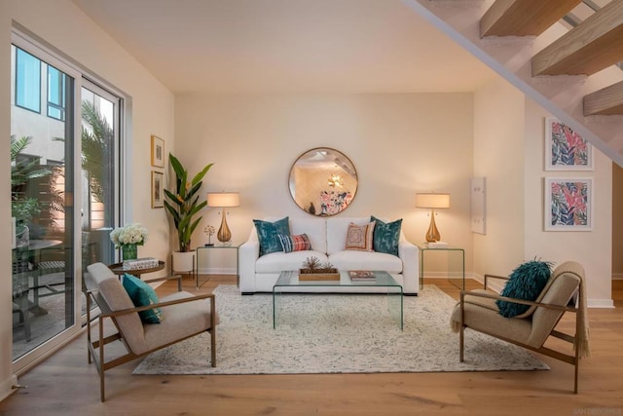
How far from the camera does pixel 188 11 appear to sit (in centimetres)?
304

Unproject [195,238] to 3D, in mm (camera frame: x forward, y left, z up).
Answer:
(5457, 1754, -455)

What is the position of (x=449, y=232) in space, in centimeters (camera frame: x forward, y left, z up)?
(534, -203, -36)

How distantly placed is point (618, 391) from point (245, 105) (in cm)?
503

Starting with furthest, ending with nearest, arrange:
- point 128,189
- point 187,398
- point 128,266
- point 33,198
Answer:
point 128,189, point 128,266, point 33,198, point 187,398

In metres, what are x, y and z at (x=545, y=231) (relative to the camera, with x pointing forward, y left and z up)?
(3.92, -2.54, -0.25)

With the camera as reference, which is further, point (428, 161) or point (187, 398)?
point (428, 161)

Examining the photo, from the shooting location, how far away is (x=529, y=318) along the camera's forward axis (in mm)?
2408

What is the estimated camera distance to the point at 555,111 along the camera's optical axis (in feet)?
6.13

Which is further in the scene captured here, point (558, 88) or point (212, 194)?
point (212, 194)

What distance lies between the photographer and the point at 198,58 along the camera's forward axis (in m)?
4.06

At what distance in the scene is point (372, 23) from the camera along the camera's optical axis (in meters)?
3.25

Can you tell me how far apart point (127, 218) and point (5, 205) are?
1868 mm

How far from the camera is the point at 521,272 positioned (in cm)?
244

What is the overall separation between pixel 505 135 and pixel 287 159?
9.48 feet

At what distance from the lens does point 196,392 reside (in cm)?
219

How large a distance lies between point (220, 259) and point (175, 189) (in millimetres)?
1240

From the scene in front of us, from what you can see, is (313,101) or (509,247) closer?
(509,247)

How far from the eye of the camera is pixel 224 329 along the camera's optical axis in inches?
125

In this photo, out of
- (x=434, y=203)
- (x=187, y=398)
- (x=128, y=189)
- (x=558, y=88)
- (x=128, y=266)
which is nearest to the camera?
(x=558, y=88)

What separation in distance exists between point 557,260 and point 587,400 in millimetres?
2203

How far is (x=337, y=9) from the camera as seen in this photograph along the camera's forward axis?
3.01m

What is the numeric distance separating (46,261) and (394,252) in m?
3.55
